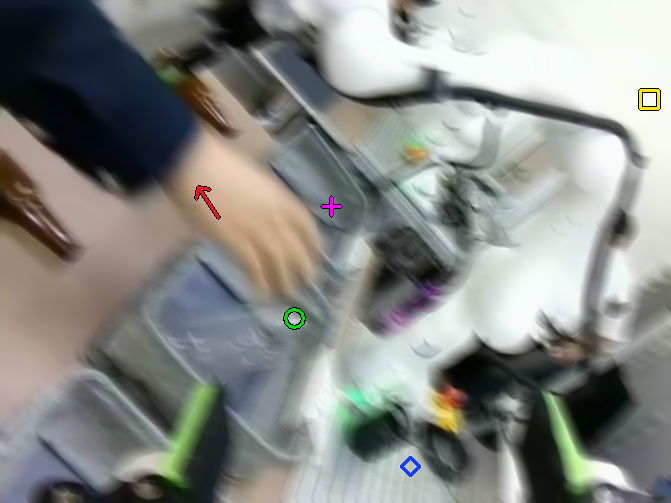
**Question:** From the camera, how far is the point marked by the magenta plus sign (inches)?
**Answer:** approximately 37.8in

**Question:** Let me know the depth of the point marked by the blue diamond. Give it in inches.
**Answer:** approximately 39.6in

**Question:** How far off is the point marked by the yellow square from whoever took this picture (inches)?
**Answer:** approximately 113.2in

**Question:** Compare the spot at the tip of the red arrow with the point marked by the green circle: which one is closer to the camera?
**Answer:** the spot at the tip of the red arrow

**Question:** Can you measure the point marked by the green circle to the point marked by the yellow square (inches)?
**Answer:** approximately 124.6in

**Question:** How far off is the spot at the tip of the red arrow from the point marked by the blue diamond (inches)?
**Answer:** approximately 31.2in

